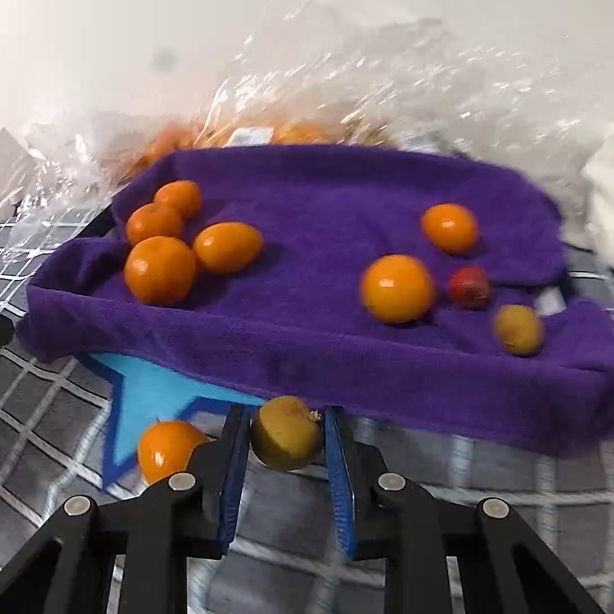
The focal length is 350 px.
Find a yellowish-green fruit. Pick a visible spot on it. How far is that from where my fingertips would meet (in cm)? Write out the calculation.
Where the fingertips would meet: pixel (289, 423), depth ~ 12.9 cm
Yellowish-green fruit: pixel (287, 432), depth ~ 11.2 cm
Forward = object depth - fingertip depth = 11.2 - 12.9 = -1.7 cm
Right of the fingertips ~ -0.1 cm
Down from the fingertips ~ -0.2 cm
Distance = sqrt(forward**2 + right**2 + down**2) = sqrt((-1.7)**2 + (-0.1)**2 + (-0.2)**2) = 1.7 cm
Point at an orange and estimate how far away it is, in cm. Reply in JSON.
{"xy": [167, 449], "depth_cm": 11.7}
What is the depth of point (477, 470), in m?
0.12
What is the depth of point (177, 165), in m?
0.30
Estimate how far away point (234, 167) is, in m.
0.29
